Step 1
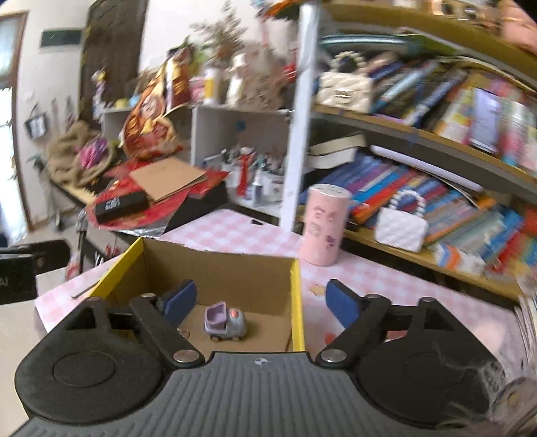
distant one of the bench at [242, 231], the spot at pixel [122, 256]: The bench at [242, 231]
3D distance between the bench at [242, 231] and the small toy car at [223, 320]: 13.5 inches
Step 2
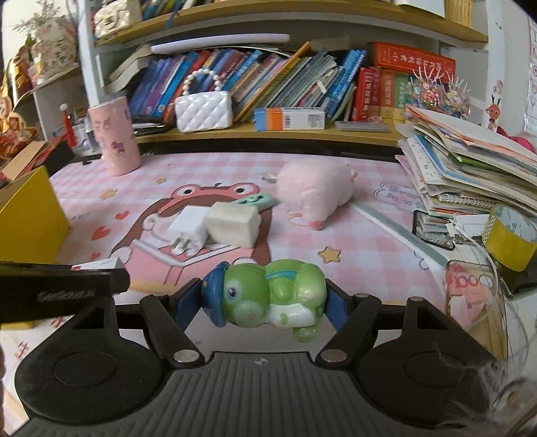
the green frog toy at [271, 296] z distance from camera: 4.9 inches
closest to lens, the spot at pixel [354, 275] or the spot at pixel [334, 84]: The spot at pixel [354, 275]
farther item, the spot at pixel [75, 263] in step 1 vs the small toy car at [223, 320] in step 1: The spot at pixel [75, 263] in step 1
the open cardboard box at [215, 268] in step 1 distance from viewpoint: 14.2 inches
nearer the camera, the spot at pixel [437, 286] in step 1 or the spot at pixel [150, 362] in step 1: The spot at pixel [150, 362] in step 1
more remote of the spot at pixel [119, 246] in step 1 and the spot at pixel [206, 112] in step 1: The spot at pixel [119, 246] in step 1
